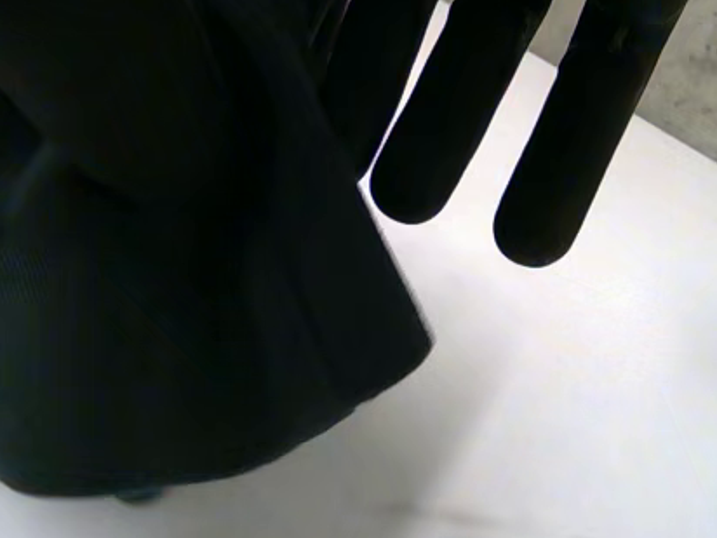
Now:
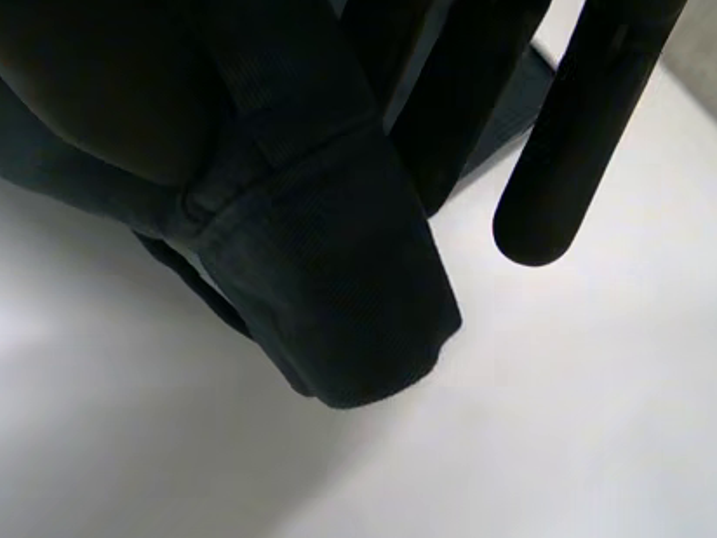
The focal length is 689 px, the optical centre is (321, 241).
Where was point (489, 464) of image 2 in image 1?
out of view
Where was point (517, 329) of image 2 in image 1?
[584, 421]
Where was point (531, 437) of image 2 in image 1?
out of view
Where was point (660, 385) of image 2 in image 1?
out of view
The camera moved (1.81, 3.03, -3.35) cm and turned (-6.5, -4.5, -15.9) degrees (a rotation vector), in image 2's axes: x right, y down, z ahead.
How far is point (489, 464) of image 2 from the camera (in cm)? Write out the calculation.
In image 1: out of view, so can't triangulate
Depth by eye ≈ 24.8 cm
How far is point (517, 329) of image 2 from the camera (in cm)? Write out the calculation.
In image 1: (584, 421)
Lens distortion: small
Without the rotation = (584, 421) rotated by (6.5, 4.5, 15.9) degrees = (589, 417)
Shift in y = 417 − 329 = 88 px
Pixels from centre = 417 − 241 = 176 px
Depth = (focal length × move down − pixels from centre × move ahead) / shift = (689 × 3.03 − 176 × (-3.35)) / 88 = (2087.67 − (-589.6)) / 88 = 2677.27 / 88 = 30.4 cm
